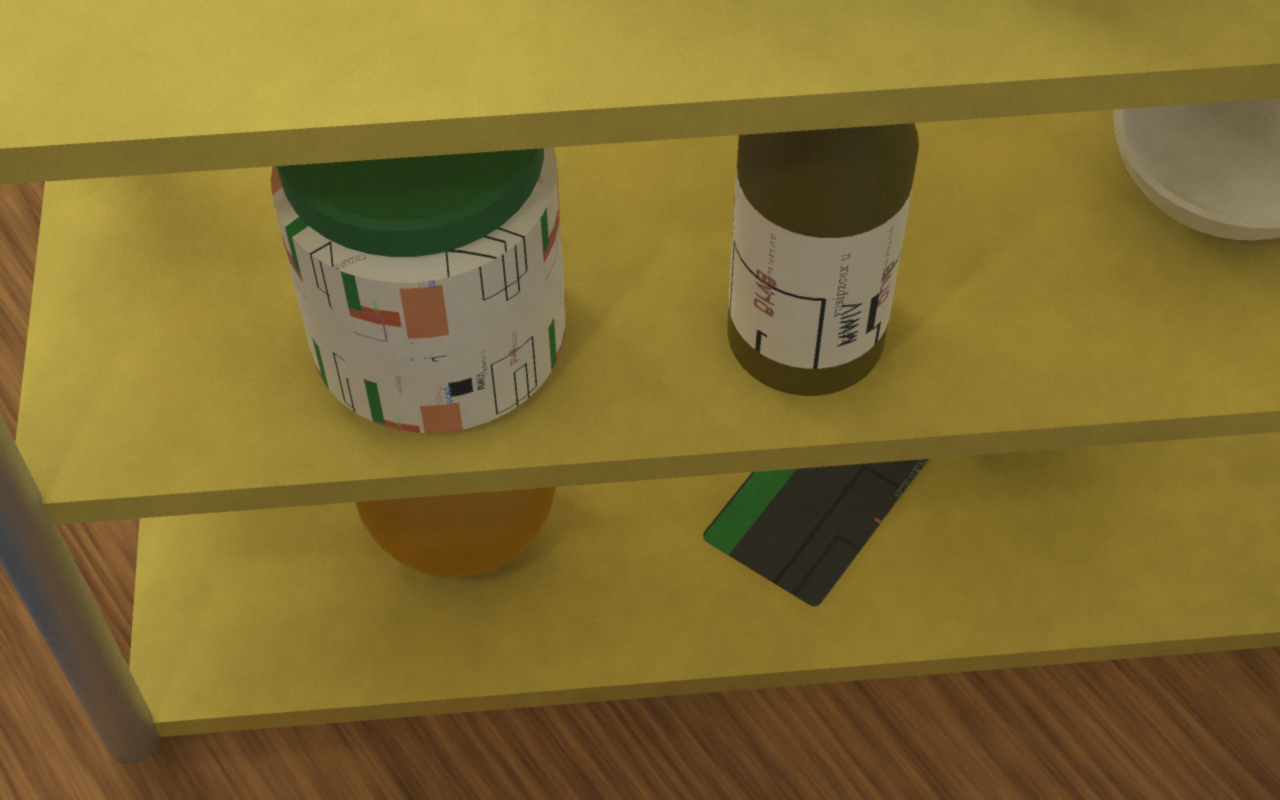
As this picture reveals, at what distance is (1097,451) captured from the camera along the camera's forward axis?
76.9cm

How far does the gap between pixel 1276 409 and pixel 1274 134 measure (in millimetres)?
110

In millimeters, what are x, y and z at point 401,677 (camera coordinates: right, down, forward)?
(-89, 104, 714)

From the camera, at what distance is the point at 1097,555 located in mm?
743

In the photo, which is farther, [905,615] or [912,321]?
[905,615]

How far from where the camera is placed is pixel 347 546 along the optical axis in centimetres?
74.6

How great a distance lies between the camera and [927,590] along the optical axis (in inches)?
28.91

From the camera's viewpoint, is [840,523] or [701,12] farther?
[840,523]

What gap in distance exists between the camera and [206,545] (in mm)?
746

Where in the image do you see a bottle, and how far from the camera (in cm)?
(817, 252), 53.7 cm

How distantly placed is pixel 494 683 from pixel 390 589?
0.189ft

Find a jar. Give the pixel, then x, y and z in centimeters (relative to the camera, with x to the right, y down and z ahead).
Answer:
(428, 281), at (-5.7, -3.2, 52.0)

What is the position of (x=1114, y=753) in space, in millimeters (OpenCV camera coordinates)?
(176, 131, 710)

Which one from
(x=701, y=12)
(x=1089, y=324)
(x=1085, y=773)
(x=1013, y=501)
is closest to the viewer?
(x=701, y=12)

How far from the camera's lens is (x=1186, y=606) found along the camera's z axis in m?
0.730

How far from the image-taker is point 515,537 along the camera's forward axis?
0.702 metres

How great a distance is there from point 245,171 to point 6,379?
0.218 meters

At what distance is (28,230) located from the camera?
2.792 ft

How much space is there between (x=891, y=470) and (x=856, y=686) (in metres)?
0.091
